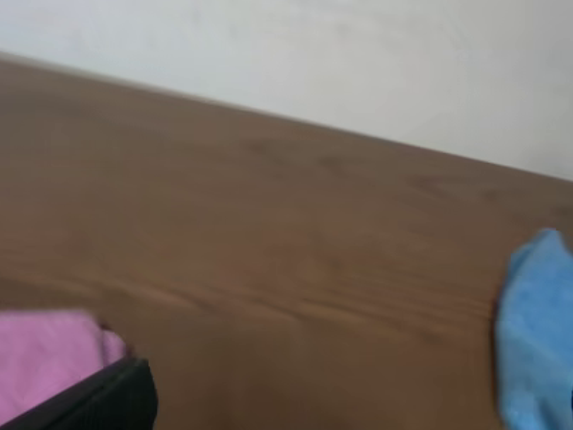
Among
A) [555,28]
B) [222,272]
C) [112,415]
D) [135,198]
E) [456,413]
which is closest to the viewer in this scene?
[112,415]

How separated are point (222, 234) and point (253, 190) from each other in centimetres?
7.6

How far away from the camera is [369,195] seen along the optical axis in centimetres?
48.6

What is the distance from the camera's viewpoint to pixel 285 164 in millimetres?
508

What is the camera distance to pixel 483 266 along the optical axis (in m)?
0.415

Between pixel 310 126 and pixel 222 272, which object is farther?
pixel 310 126

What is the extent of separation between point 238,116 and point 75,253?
11.62 inches

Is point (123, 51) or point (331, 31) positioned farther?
point (123, 51)

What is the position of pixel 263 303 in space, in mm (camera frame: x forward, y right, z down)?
(335, -15, 63)

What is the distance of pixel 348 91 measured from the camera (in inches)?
23.58

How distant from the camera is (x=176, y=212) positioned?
1.334ft

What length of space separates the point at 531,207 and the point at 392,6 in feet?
0.979

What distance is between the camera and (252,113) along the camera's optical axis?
0.603m

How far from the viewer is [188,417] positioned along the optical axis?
0.850 ft

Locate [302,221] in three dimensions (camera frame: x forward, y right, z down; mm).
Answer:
(425, 16, 6)

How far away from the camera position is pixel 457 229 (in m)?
0.459

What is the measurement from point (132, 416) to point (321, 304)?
10.12 inches

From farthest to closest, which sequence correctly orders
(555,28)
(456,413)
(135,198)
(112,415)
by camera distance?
(555,28) → (135,198) → (456,413) → (112,415)

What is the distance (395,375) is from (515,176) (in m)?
0.420

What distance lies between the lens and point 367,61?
0.576 m

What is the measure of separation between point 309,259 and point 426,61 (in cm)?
33.8

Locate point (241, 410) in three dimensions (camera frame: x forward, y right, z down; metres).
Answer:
(0.266, -0.025, 0.111)

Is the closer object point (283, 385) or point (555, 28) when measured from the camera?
point (283, 385)
